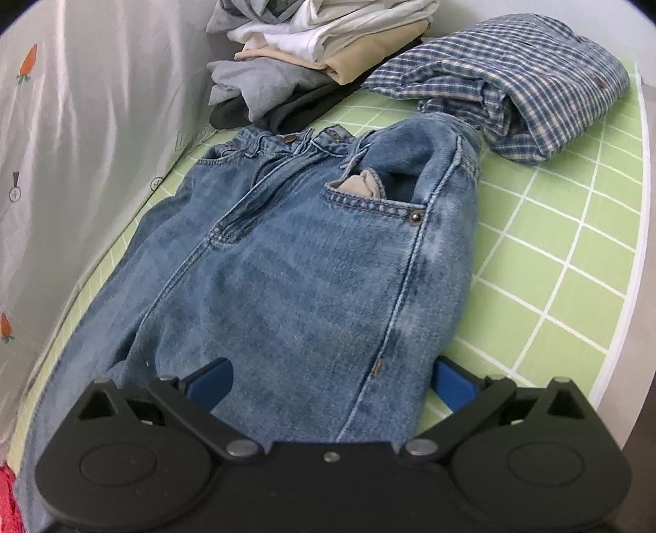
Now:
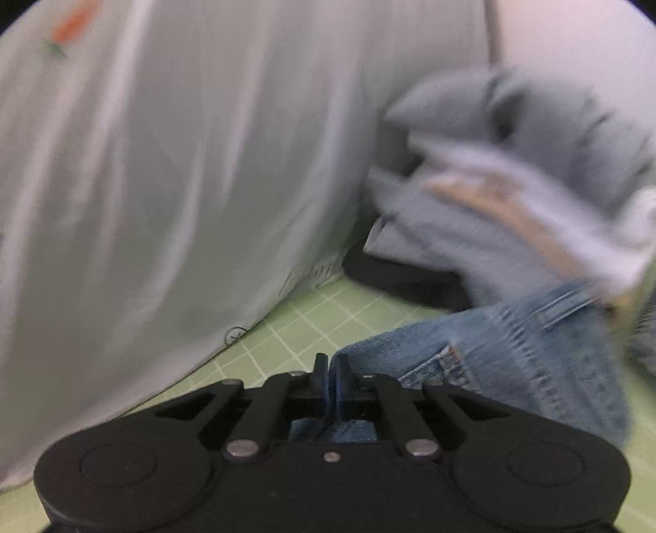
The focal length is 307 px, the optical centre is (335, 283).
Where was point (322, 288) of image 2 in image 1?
[206, 141]
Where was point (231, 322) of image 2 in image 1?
[152, 176]
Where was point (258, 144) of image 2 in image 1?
[138, 75]
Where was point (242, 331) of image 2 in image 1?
[160, 179]
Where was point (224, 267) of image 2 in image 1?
[139, 144]
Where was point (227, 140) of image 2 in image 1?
[121, 80]
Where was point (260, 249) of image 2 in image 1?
[156, 127]
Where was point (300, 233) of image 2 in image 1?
[177, 111]
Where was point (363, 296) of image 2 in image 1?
[224, 134]
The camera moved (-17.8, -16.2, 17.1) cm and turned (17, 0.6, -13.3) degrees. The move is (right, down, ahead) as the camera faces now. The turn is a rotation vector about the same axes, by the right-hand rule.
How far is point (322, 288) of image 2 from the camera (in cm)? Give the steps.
Match in image 1: (206, 141)
Lens distortion: too large to triangulate
Depth ~ 37.4 cm
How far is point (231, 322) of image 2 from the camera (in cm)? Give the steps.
Match in image 1: (152, 176)
Lens distortion: too large to triangulate
Depth ~ 32.4 cm
